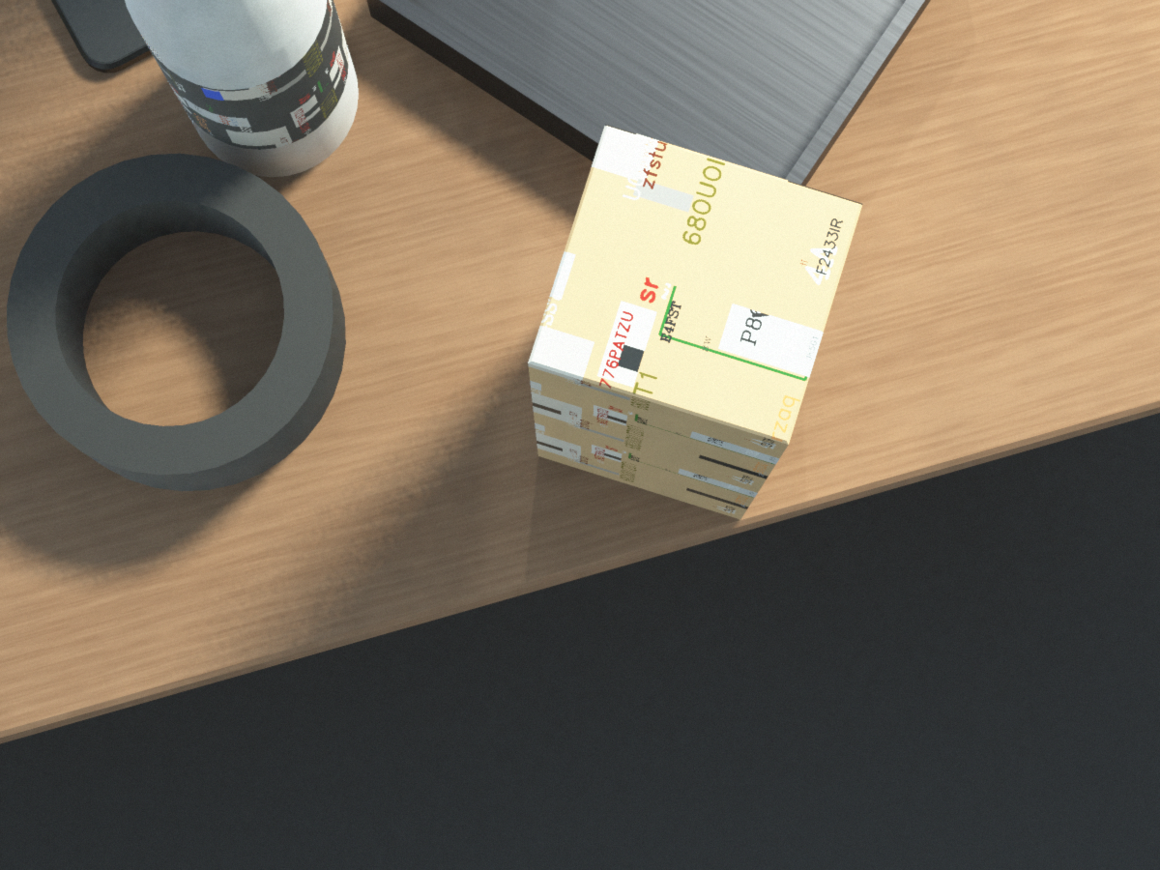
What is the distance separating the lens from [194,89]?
795 mm

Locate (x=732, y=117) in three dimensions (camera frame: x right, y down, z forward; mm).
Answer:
(54, -112, 901)

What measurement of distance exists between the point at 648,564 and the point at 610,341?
40.63 inches

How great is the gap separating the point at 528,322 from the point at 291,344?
0.304 ft

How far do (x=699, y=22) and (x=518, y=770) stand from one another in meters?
0.88

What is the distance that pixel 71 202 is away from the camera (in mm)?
850

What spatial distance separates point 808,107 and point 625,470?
15.3 centimetres

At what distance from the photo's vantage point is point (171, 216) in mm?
873

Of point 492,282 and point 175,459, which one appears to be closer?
point 175,459

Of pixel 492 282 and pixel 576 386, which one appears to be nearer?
pixel 576 386

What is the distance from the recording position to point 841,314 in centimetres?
89.5

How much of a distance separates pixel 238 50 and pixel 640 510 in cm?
22.6

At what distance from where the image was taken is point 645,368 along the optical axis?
0.69m

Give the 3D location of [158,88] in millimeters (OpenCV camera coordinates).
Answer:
(-150, -123, 905)

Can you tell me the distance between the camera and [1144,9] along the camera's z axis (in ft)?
2.98

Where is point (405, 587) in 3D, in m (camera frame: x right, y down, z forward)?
(-0.060, 0.053, 0.882)

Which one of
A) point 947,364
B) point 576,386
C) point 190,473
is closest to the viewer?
point 576,386

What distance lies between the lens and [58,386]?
0.84 m

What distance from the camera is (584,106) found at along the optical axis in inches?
35.49

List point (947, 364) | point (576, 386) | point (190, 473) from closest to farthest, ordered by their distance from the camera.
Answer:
1. point (576, 386)
2. point (190, 473)
3. point (947, 364)

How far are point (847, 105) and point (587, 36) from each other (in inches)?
3.89

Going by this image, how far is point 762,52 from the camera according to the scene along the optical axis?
90.4cm
